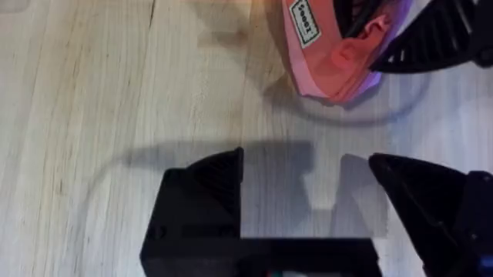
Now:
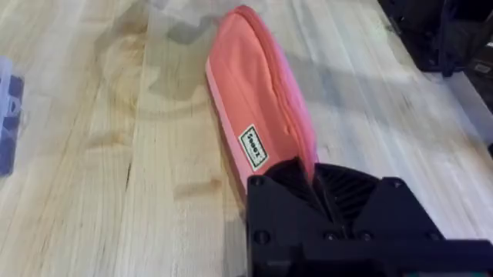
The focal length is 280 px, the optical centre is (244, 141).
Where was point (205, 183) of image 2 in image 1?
[230, 34]
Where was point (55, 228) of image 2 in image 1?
[83, 55]
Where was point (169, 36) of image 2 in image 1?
out of view
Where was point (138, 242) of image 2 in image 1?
[160, 81]
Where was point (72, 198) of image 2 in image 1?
[97, 27]
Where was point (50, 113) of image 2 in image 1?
out of view
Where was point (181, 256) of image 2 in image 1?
[200, 100]
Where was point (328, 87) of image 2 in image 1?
out of view
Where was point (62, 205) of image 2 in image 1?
[87, 33]
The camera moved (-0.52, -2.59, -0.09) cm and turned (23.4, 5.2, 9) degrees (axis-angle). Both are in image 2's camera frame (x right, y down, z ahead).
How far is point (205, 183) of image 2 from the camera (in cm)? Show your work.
In image 1: (230, 34)
Lens distortion: small
Without the rotation = (230, 34) rotated by (-23.4, -5.2, -9) degrees = (199, 158)
Disparity in y = 158 - 183 = -25 px
Pixels from centre = 158 - 141 = 17 px
Depth = (focal length * move down - pixels from centre * move ahead) / disparity = (280 * (-2.59) - 17 * (-0.09)) / (-25) = (-725.2 - (-1.53)) / (-25) = -723.67 / (-25) = 28.9 cm
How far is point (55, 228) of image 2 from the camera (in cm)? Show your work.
In image 1: (83, 55)
Lens distortion: small
Without the rotation = (83, 55) rotated by (-23.4, -5.2, -9) degrees = (48, 199)
Disparity in y = 199 - 228 = -29 px
Pixels from centre = 199 - 141 = 58 px
Depth = (focal length * move down - pixels from centre * move ahead) / disparity = (280 * (-2.59) - 58 * (-0.09)) / (-29) = (-725.2 - (-5.22)) / (-29) = -719.98 / (-29) = 24.8 cm
